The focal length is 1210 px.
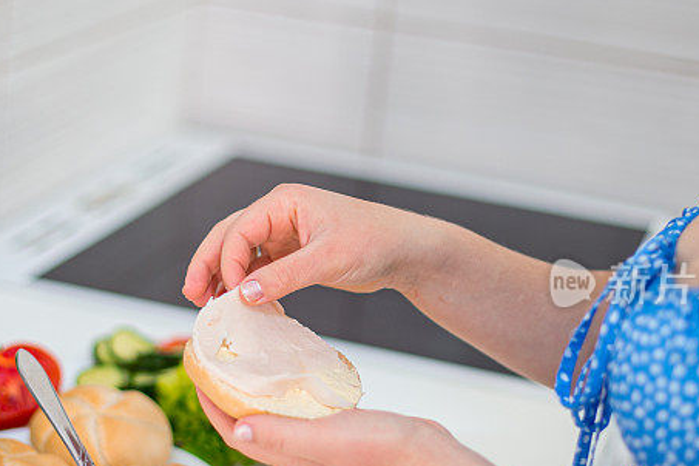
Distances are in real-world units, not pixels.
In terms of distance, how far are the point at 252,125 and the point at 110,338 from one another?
100 centimetres

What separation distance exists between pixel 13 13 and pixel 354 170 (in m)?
0.74

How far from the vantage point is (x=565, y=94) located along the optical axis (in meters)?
2.05

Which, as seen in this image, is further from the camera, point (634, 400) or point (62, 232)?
point (62, 232)

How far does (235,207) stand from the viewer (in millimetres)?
1889

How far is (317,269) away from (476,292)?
0.56ft

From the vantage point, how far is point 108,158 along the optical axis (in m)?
1.96

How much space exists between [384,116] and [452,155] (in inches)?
5.4

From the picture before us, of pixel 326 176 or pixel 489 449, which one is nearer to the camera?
pixel 489 449

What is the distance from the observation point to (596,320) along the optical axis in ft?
3.44

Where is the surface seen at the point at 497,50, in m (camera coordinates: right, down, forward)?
(0.25, -0.30, 2.05)

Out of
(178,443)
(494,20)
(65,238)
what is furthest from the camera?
(494,20)

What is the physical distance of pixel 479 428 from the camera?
1305 millimetres

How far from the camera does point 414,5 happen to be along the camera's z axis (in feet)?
6.80

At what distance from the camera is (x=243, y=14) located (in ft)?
7.09

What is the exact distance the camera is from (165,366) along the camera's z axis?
3.99ft

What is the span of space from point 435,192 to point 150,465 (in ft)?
3.58

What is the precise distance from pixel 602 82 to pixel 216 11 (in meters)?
0.69

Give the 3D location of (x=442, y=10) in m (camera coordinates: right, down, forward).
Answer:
(0.15, -0.37, 2.06)

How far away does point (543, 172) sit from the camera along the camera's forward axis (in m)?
2.10

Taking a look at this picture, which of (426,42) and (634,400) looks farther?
(426,42)

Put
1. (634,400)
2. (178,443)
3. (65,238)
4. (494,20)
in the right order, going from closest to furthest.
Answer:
(634,400)
(178,443)
(65,238)
(494,20)

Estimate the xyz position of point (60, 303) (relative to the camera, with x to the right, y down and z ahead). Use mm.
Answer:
(-355, 86, 1468)
